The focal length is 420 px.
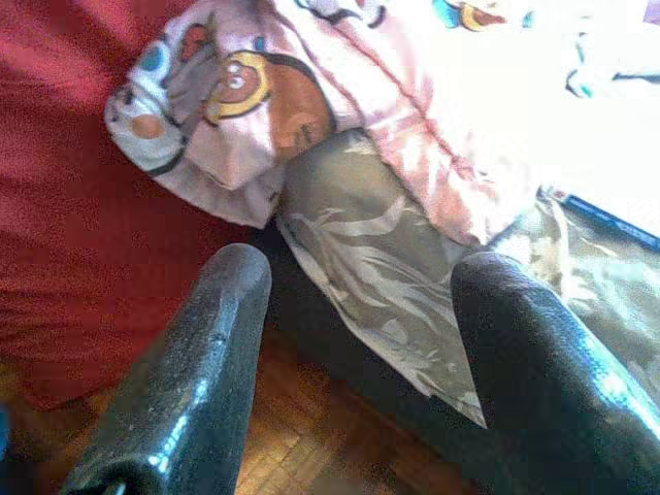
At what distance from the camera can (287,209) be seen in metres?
0.511

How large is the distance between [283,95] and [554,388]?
381 mm

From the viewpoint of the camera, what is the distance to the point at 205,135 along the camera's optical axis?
1.402 feet

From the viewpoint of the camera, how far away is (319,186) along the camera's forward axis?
43.7cm

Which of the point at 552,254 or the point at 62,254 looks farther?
the point at 62,254

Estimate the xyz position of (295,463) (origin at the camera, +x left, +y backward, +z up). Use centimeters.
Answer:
(5.5, -60.1, -31.5)

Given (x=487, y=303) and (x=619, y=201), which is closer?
(x=487, y=303)

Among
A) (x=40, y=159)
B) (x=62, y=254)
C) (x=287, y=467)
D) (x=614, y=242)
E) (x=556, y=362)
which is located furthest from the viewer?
(x=287, y=467)

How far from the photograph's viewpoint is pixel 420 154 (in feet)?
1.254

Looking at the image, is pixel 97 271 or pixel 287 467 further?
pixel 287 467

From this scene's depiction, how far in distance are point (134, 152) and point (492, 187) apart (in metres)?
0.354

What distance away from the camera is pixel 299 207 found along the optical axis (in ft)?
1.592

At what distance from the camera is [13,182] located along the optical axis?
0.412m

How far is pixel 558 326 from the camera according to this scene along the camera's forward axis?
6.6cm

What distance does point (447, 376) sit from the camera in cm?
45.7

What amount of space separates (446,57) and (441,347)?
0.306m

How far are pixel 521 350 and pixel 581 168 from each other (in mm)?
387

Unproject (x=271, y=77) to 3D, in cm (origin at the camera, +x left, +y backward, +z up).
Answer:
(5.9, -40.0, 16.2)

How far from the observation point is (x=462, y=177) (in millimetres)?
364

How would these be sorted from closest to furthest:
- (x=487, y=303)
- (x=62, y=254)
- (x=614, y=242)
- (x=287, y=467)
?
(x=487, y=303) < (x=614, y=242) < (x=62, y=254) < (x=287, y=467)

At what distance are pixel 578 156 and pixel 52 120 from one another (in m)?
0.514

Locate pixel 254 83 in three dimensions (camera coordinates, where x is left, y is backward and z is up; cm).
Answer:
(7.6, -40.0, 15.7)

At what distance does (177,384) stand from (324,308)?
50.0 cm
